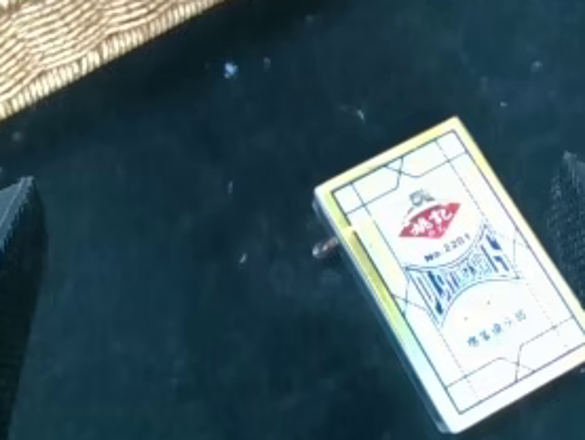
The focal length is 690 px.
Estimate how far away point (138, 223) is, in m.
0.266
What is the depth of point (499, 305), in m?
0.235
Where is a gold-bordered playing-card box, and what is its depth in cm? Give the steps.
Location: (478, 305)
Edge pixels: (390, 151), (525, 393)
Size in the image = √((525 - 390)² + (393 - 151)²) = 277 px
Actual size ≈ 9.5 cm
Distance = focal length · actual size / size in the image = 690 · 9.5 / 277 = 23.7 cm
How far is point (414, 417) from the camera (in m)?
0.243
